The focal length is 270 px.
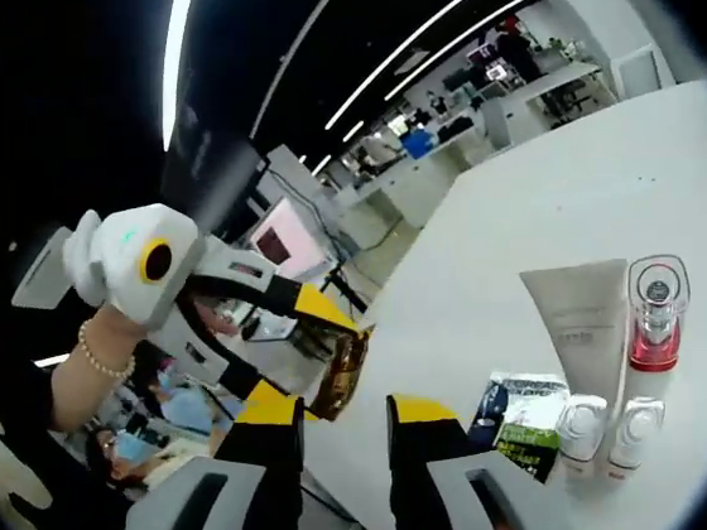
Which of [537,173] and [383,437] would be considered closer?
[383,437]

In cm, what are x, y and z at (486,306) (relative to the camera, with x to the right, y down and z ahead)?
(21.4, 6.3, 38.9)

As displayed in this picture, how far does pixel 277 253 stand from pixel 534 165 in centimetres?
86.8

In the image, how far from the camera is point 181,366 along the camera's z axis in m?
0.144

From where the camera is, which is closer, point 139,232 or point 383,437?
point 139,232

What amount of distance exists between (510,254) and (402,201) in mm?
2722

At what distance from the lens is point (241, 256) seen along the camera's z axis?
0.607 ft

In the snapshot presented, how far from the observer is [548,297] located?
111 millimetres

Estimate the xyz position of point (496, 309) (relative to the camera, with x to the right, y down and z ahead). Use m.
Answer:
(0.220, 0.066, 0.366)

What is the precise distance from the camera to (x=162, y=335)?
14.6 cm

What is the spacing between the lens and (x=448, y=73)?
3.963 m

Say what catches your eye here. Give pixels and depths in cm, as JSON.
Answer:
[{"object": "white counter", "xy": [551, 203], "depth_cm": 44.0}]

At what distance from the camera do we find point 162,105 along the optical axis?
4.763ft

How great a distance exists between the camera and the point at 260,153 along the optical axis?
53.3cm

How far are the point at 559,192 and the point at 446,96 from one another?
5.208m

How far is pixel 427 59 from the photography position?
3988 mm

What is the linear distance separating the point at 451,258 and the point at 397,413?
1.849 ft

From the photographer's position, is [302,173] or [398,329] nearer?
[398,329]
